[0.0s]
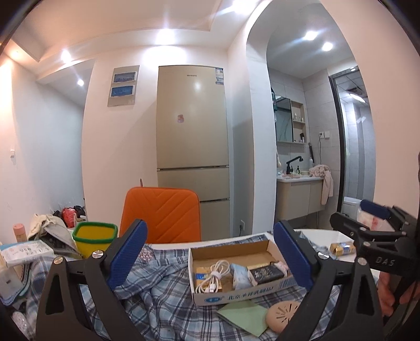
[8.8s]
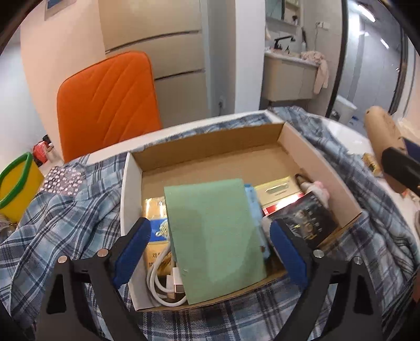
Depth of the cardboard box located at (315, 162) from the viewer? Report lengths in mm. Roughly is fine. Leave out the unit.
187
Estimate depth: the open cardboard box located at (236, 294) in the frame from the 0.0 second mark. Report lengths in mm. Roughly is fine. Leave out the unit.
237
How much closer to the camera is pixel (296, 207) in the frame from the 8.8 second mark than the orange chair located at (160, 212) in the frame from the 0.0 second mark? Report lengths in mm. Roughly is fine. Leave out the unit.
477
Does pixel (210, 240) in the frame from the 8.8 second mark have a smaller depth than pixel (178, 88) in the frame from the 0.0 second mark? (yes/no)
yes
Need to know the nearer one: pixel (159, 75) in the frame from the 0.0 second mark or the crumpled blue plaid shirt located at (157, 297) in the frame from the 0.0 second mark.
crumpled blue plaid shirt located at (157, 297) in the frame from the 0.0 second mark
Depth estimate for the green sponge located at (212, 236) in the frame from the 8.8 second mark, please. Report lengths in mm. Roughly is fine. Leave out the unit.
118
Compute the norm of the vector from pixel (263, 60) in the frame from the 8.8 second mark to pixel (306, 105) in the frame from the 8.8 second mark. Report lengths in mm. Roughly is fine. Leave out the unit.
1119
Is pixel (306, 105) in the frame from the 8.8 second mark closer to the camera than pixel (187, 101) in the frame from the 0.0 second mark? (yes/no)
no
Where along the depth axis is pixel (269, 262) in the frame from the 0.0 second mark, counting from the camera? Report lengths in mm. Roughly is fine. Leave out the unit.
377
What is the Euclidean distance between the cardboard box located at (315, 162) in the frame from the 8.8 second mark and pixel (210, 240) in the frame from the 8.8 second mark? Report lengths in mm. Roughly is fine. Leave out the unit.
174
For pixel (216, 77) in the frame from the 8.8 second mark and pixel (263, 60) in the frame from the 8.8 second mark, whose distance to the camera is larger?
pixel (216, 77) in the frame from the 8.8 second mark
